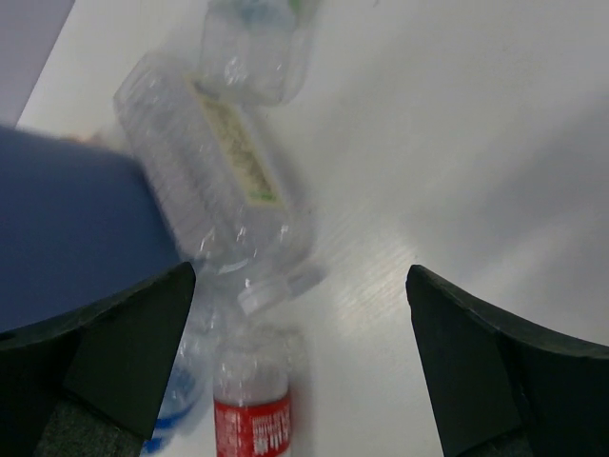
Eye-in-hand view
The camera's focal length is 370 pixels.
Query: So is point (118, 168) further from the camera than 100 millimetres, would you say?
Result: yes
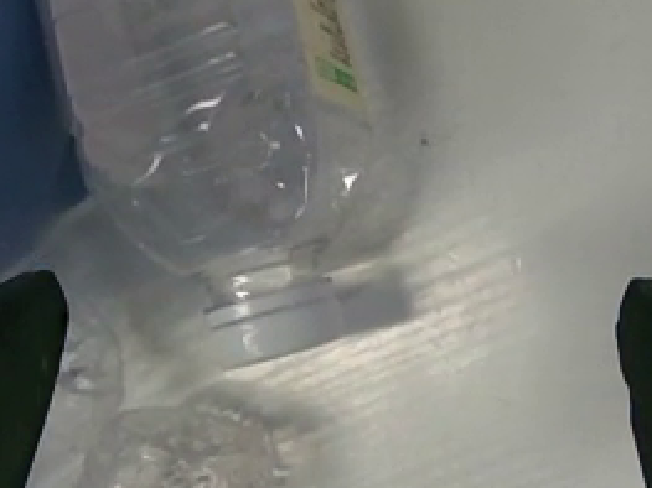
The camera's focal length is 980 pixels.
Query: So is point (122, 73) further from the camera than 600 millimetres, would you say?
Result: no
